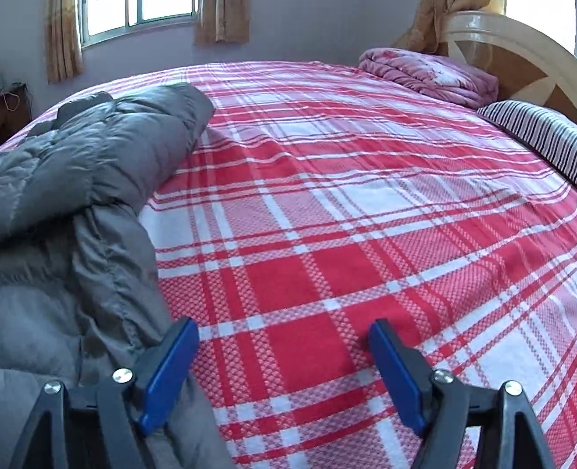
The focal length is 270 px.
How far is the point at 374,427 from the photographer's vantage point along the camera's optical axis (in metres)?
0.081

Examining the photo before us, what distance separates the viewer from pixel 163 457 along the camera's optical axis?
0.200 ft

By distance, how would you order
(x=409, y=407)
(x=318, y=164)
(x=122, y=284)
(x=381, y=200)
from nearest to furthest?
(x=409, y=407) → (x=122, y=284) → (x=381, y=200) → (x=318, y=164)

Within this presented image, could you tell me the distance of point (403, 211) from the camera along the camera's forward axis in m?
0.192

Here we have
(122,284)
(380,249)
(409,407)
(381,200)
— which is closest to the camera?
(409,407)

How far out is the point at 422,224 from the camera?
0.181m

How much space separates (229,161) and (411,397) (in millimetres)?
228

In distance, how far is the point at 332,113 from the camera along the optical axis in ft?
1.251

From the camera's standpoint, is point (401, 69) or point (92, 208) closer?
point (92, 208)

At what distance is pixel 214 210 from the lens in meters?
0.178

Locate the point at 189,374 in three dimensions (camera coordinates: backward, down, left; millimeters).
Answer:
(-90, 54, 39)

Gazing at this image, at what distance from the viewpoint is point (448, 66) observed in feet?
2.674

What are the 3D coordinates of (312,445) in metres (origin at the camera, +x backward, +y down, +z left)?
(-0.076, 0.076, -0.009)

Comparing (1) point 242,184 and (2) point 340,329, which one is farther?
(1) point 242,184

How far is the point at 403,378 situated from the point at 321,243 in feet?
0.319

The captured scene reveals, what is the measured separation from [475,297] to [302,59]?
7.468ft

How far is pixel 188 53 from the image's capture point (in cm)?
162.2

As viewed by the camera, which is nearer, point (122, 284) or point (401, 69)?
point (122, 284)

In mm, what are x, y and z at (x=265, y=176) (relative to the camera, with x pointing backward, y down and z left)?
(-218, -48, 19)

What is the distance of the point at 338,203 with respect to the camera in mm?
193

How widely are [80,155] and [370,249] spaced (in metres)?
0.193

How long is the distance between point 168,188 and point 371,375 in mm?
190
